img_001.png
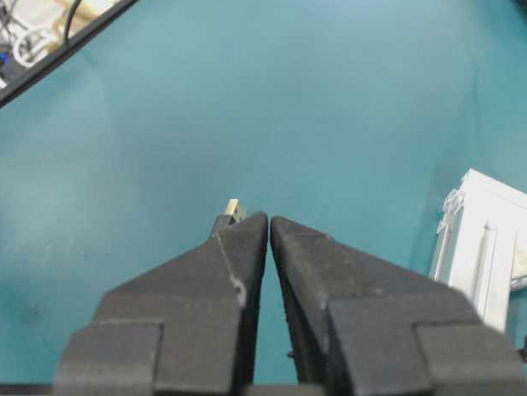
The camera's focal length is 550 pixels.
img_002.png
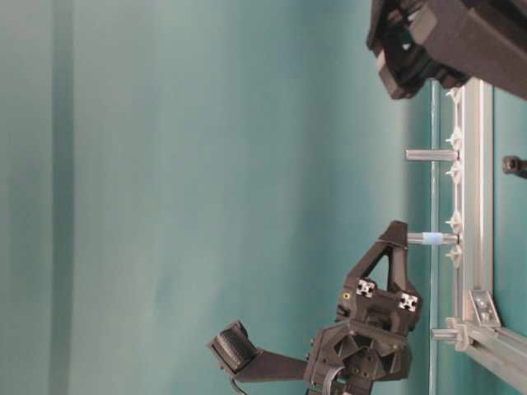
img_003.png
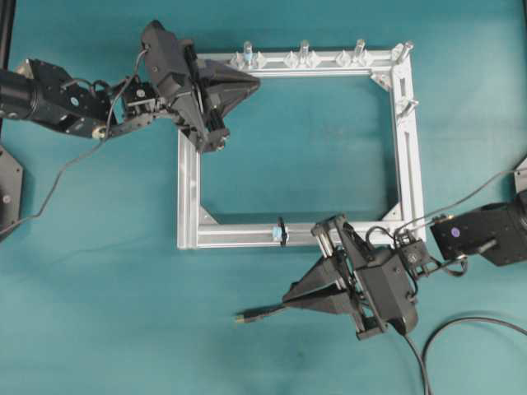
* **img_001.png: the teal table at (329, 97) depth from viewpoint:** 36 cm
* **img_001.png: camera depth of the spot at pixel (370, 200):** 31 cm
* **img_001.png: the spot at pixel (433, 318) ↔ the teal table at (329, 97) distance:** 31 cm
